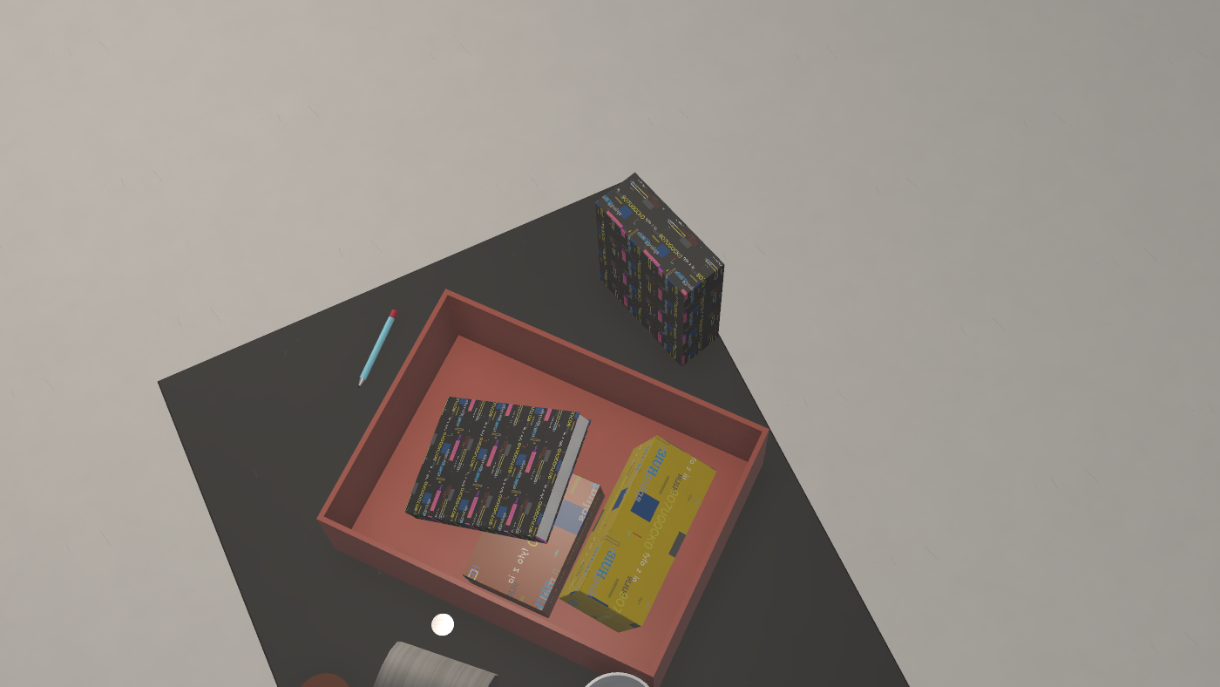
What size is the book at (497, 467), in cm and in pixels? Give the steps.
Physical size: about 14.6 cm
Edges: (485, 531), (509, 404)
Size in pixels = sqrt((509 - 485)^2 + (531 - 404)^2) = 129 px
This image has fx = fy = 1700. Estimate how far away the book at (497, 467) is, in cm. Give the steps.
Depth = focal length * physical size / size in pixels = 1700 * 14.6 / 129 = 192.4 cm
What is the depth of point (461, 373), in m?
2.02
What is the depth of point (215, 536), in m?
2.92
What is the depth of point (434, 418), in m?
2.00
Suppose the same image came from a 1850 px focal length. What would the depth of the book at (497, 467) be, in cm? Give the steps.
Depth = focal length * physical size / size in pixels = 1850 * 14.6 / 129 = 209.4 cm
